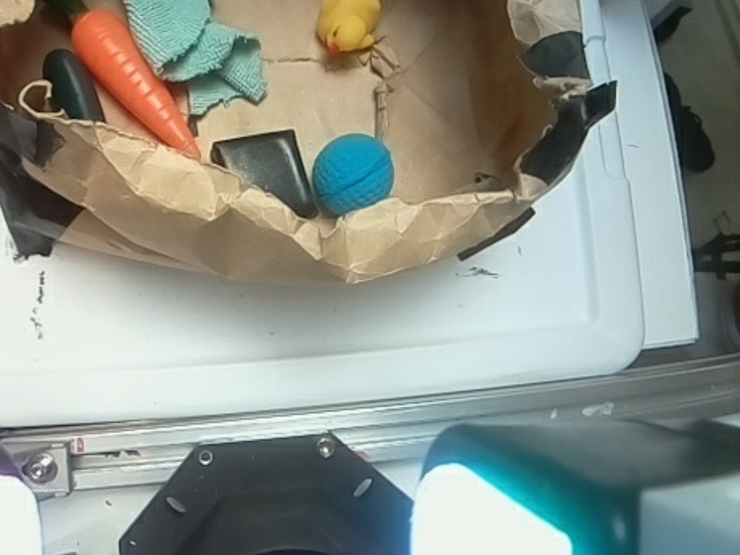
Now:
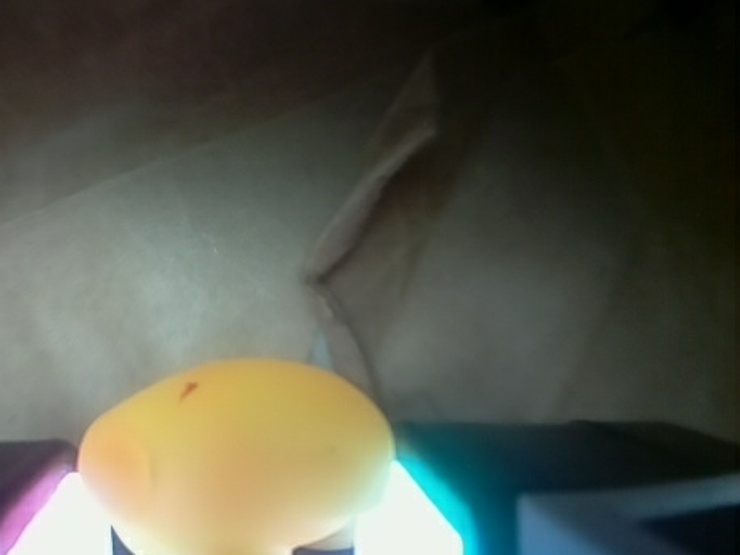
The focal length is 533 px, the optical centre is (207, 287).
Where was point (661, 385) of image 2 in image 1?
[451, 56]
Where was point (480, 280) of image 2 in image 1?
[410, 15]
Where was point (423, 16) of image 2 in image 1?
out of view
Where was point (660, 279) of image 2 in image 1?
[458, 28]
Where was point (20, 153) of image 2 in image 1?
out of view
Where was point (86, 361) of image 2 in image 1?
[288, 5]
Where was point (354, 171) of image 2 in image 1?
out of view
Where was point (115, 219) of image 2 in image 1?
out of view
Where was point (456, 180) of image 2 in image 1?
out of view
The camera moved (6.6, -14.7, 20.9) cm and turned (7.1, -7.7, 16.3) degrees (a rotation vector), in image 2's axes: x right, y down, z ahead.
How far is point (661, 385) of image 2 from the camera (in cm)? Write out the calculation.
Match in image 1: (451, 56)
Lens distortion: too large to triangulate
Depth by eye ~ 7.7 cm
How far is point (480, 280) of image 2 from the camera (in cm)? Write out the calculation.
Match in image 1: (410, 15)
Lens distortion: too large to triangulate
Depth by eye ~ 8.4 cm
